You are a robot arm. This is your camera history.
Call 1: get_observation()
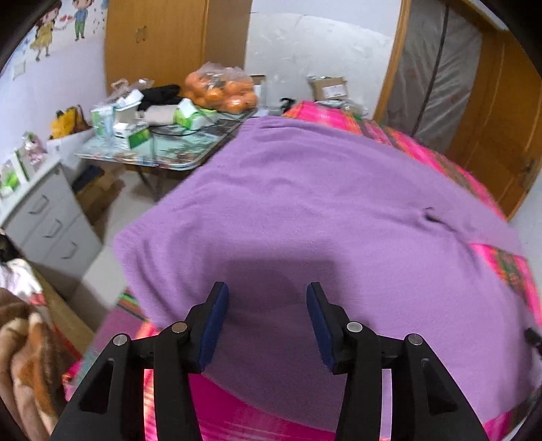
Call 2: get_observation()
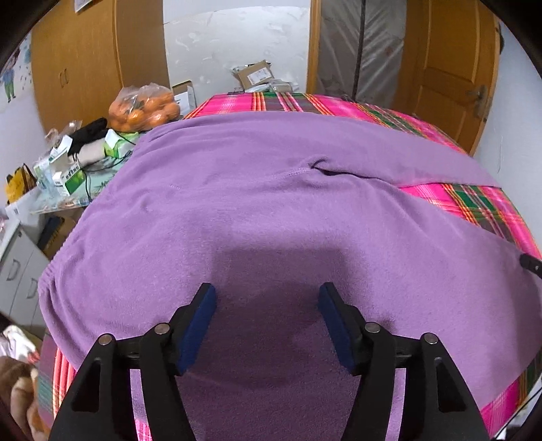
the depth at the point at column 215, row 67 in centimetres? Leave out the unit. 103.0
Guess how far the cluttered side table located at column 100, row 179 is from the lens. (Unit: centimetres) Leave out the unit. 45.0
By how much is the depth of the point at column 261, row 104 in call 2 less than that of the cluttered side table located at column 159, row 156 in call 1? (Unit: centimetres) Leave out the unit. 6.2
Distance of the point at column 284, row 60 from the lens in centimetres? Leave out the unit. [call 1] 104.2
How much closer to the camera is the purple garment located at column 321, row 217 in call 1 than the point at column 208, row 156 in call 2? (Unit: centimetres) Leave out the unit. 4.6
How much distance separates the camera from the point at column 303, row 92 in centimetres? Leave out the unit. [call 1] 118.7
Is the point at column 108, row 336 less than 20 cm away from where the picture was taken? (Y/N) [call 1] Y.
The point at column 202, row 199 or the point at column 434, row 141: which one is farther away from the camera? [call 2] point at column 434, row 141
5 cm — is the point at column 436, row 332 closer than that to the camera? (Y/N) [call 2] N.
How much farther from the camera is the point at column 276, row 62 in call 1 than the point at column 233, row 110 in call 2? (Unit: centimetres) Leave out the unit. 70.2
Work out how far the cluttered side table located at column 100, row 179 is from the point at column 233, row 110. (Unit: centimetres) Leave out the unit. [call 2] 43.9
